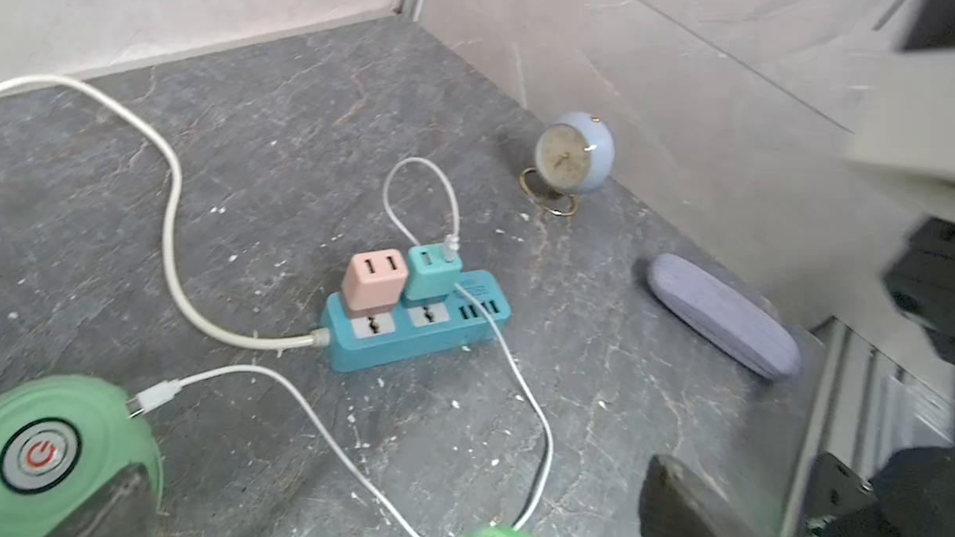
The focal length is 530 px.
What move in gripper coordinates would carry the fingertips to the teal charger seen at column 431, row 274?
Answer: Right by 24 millimetres, down by 144 millimetres and forward by 273 millimetres
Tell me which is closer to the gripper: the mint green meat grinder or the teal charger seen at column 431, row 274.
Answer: The mint green meat grinder
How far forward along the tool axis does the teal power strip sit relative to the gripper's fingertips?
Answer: Approx. 264 millimetres
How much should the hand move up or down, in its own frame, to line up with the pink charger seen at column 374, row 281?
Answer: Down by 136 millimetres
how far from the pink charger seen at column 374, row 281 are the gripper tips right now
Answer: Approx. 287 millimetres
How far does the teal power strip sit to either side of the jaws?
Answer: Right by 6 millimetres
